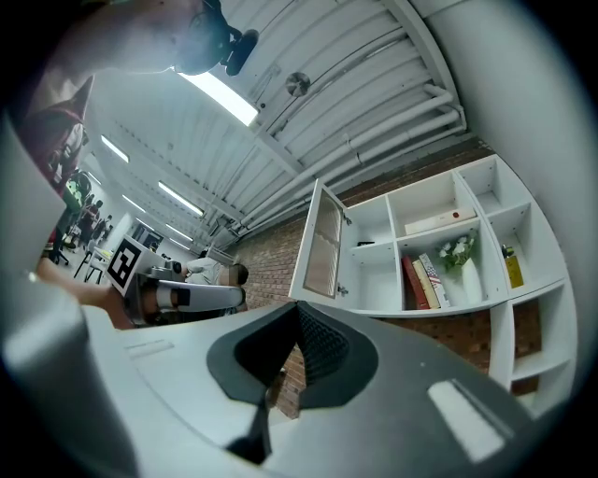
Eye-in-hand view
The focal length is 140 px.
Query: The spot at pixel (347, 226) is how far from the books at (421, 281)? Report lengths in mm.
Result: 522 millimetres
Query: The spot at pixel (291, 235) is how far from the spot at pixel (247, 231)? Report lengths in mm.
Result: 1369 millimetres
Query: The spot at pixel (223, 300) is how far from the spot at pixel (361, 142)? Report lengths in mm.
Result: 1378 millimetres
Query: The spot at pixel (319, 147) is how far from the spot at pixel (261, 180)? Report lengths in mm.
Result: 1069 millimetres
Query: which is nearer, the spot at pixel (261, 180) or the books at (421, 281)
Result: the books at (421, 281)
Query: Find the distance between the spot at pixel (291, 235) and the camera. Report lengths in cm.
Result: 189.9 centimetres
